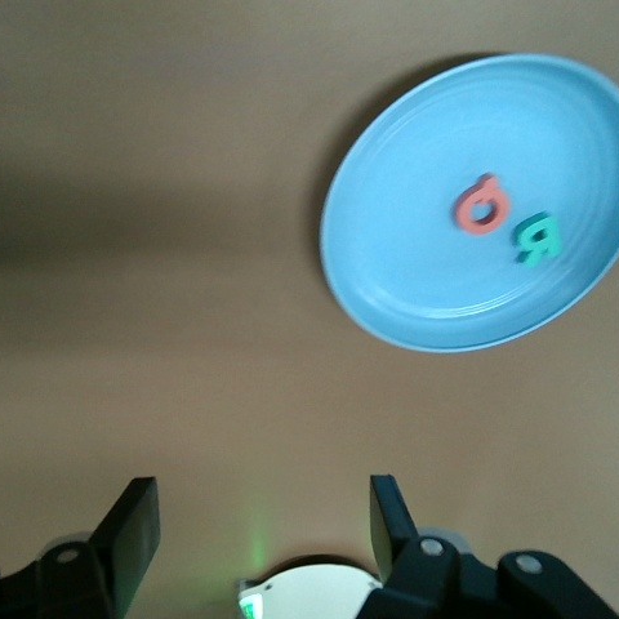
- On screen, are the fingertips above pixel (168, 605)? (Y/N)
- Y
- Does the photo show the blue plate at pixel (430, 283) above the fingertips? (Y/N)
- Y
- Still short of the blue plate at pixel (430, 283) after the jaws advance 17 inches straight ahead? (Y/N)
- N
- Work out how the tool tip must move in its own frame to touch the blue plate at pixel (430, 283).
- Right 4.2 inches / up 2.3 inches / forward 7.6 inches
